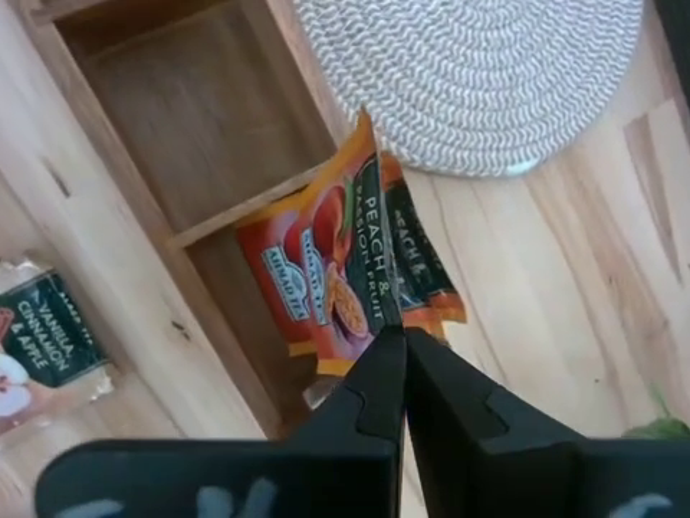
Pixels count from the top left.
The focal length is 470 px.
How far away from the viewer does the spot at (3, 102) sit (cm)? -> 18.3
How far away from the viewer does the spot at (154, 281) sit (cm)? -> 20.3
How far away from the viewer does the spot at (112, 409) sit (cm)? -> 20.3
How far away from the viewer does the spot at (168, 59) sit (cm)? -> 18.9
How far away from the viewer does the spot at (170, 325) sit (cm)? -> 20.6
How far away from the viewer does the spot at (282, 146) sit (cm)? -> 20.2
